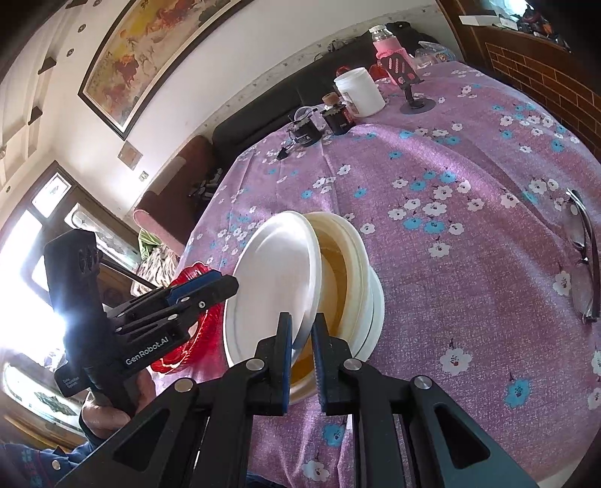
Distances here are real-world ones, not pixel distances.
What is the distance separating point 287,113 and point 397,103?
122.3 cm

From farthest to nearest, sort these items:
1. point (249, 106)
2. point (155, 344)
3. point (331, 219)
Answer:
point (249, 106)
point (331, 219)
point (155, 344)

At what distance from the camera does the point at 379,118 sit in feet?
1.32

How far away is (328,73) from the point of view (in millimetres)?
1117

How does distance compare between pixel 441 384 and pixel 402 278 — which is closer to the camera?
pixel 441 384

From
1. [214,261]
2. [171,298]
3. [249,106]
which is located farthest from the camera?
[249,106]

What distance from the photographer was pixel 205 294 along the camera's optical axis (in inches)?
6.71

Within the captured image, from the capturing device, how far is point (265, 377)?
0.08 metres

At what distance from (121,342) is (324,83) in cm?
161.2

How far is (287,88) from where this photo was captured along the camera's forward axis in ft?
4.19

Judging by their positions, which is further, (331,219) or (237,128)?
(237,128)

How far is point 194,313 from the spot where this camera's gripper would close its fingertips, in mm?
81

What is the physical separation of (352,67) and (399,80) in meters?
1.12

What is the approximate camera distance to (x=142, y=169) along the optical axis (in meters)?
2.09

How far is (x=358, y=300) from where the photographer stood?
120 millimetres

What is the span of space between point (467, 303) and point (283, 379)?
0.17 meters

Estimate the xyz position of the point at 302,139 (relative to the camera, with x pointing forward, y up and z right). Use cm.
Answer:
(49.9, 28.8, 1.4)

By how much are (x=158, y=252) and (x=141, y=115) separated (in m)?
1.50

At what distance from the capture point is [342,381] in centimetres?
7.3

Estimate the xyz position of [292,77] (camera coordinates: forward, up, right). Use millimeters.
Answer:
(1249, 1281, -33)

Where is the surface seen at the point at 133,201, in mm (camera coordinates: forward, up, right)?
(2510, 800, -2233)

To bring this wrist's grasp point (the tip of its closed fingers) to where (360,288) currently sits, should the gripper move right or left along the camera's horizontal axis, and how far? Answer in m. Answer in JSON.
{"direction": "right", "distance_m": 0.034}

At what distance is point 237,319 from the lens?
0.658 feet

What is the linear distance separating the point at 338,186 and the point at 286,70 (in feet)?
5.30

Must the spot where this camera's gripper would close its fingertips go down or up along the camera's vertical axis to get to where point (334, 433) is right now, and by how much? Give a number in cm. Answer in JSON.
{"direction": "down", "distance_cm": 10.9}

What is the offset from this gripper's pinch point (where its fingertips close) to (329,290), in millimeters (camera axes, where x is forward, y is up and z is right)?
(14, 17, 20)

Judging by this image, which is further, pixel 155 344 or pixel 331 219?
pixel 331 219
